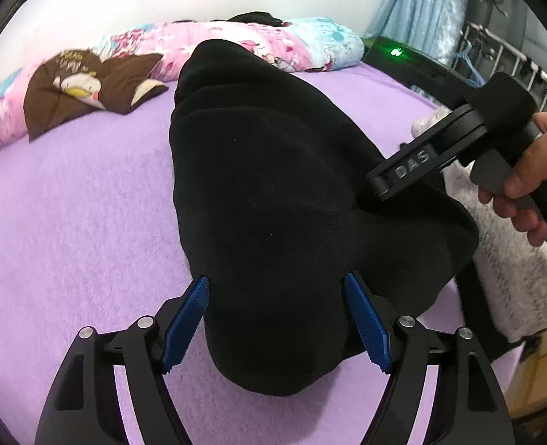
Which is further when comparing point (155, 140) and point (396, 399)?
point (155, 140)

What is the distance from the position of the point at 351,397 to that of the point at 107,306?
222mm

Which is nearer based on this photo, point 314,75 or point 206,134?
point 206,134

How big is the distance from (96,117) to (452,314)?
74.0cm

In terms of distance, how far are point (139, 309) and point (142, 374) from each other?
0.440 feet

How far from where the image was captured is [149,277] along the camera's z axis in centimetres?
17.4

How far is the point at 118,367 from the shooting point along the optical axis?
0.383 feet

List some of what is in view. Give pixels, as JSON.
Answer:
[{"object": "folded garment", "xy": [278, 191]}, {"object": "purple bed", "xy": [79, 213]}]

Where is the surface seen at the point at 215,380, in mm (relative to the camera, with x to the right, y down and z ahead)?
(-43, 117, 131)

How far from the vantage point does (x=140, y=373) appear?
0.152ft

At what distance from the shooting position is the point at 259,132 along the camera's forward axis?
0.517ft

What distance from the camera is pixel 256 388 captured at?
106mm

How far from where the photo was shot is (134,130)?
32.8cm

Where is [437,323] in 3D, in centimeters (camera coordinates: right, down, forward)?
(18.4, 11.2, 18.1)

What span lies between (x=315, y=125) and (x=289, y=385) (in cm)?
19.5

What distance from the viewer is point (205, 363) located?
13.8 centimetres

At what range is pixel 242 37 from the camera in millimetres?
547

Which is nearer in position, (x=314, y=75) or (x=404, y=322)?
(x=404, y=322)
